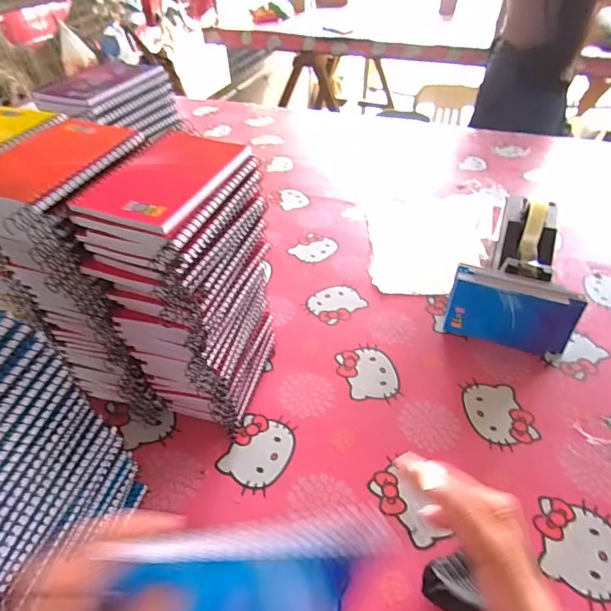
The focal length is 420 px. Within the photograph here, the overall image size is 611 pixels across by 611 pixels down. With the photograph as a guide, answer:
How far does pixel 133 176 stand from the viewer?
0.331 m

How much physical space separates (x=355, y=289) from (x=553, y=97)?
133.4cm

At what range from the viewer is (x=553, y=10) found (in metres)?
1.291

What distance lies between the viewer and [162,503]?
0.421 meters

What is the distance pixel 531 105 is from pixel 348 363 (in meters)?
1.426

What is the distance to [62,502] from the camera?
32.0 cm

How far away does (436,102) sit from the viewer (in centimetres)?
236.2

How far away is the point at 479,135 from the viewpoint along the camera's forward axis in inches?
42.99

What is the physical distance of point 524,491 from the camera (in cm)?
42.5

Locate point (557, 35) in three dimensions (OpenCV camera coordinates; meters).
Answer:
(0.790, -0.845, 1.317)

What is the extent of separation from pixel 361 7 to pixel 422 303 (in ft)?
7.407

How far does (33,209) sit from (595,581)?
546 millimetres

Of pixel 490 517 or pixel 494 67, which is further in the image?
pixel 494 67

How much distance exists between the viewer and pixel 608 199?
4.135 feet

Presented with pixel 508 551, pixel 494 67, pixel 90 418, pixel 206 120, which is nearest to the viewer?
pixel 508 551

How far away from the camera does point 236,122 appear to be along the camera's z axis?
3.733ft

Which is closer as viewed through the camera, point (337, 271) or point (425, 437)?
point (425, 437)

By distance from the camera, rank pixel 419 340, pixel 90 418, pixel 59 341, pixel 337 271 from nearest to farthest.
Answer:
1. pixel 90 418
2. pixel 59 341
3. pixel 419 340
4. pixel 337 271

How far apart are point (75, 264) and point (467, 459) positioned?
16.59 inches

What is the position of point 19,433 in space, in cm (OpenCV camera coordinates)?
(-18.6, 8.3, 27.4)

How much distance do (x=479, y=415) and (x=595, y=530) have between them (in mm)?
144

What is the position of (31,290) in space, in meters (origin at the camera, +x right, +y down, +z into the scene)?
(-0.257, -0.014, 0.395)
